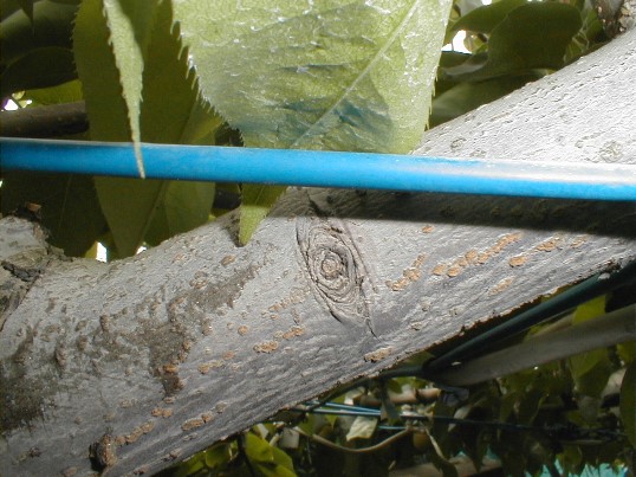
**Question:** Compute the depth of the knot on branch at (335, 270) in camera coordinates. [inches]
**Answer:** 8.5 in.

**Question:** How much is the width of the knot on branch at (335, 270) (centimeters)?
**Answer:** 1.2 cm.

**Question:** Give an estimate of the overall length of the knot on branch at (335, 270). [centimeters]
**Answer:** 2.6 cm.

